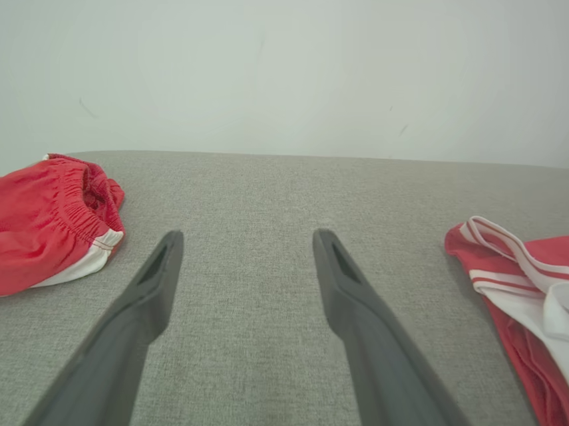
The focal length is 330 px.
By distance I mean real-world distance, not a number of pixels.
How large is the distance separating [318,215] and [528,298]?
16.1cm

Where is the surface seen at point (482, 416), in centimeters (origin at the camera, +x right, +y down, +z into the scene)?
(10.6, 10.9, 17.7)

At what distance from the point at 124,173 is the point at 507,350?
0.39m

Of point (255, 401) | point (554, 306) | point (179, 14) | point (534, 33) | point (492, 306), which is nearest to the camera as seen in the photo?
point (255, 401)

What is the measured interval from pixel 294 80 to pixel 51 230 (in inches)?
18.42

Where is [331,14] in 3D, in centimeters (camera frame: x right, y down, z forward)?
(7.1, -30.8, 52.7)

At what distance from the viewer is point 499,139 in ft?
2.14

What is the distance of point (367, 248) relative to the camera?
274mm

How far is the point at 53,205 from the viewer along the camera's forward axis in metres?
0.23

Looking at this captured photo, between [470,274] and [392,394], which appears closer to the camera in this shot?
[392,394]

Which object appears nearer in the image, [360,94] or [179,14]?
[179,14]

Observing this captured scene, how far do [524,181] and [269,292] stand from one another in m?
0.38

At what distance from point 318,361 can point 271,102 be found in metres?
0.48

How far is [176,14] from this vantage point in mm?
505

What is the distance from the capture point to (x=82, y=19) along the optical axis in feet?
1.61

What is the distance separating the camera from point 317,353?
7.62 inches

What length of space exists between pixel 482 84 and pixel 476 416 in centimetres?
58.3

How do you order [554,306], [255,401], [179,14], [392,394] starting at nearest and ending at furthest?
[392,394]
[255,401]
[554,306]
[179,14]

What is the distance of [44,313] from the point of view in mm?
195

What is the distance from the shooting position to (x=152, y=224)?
11.00 inches

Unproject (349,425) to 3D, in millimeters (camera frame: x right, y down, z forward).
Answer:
(33, 110, 165)

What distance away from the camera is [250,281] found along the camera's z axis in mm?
233

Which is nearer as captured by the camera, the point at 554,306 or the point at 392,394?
the point at 392,394
